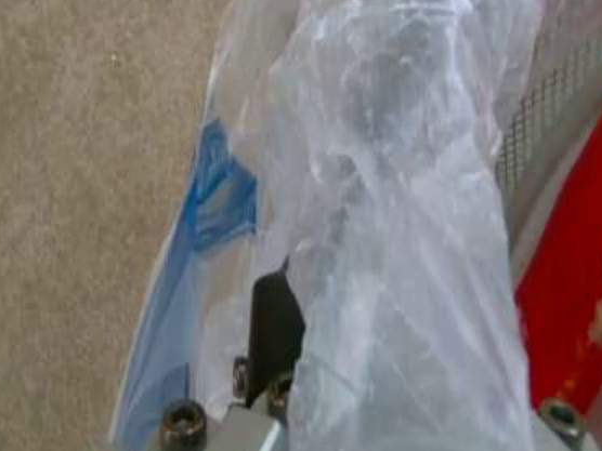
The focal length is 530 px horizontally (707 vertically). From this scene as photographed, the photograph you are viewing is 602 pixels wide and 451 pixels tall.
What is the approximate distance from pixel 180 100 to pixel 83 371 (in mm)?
202

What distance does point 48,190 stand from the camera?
1.399 ft

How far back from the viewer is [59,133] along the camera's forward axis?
0.448 meters

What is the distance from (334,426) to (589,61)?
4.75 inches

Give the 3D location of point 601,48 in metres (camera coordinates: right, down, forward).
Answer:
(0.085, -0.038, 0.154)

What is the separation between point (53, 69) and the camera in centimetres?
47.1

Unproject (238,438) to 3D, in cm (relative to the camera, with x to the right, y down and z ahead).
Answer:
(-1.0, 2.6, 8.6)

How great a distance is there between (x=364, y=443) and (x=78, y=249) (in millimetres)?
379

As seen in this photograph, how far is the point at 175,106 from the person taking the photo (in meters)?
0.480

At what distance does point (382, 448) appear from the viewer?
0.082m

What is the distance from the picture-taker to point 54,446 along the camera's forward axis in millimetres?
358

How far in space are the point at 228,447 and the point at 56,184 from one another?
0.398 meters

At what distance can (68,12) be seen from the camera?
1.631 ft

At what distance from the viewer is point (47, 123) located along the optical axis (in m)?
0.449

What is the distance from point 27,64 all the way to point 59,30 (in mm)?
39

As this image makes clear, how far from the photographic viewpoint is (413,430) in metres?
0.082

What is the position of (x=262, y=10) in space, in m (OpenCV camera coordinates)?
(-0.011, -0.046, 0.152)

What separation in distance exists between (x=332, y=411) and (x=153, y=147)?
1.329 ft
